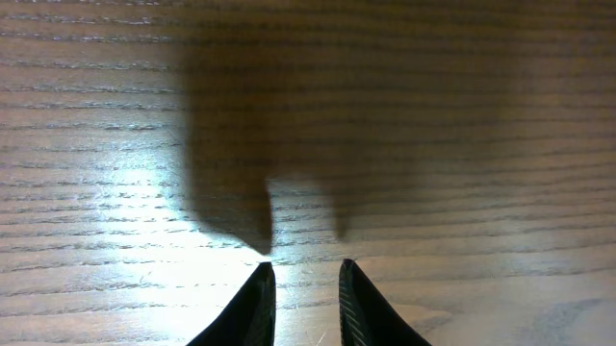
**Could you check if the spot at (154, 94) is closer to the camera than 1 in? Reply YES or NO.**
NO.

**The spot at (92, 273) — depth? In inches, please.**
3.9 in.

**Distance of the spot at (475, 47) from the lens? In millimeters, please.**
92 mm.

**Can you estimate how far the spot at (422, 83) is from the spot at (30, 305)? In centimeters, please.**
14.1 cm.

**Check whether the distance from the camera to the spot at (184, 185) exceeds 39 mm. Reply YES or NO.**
YES.

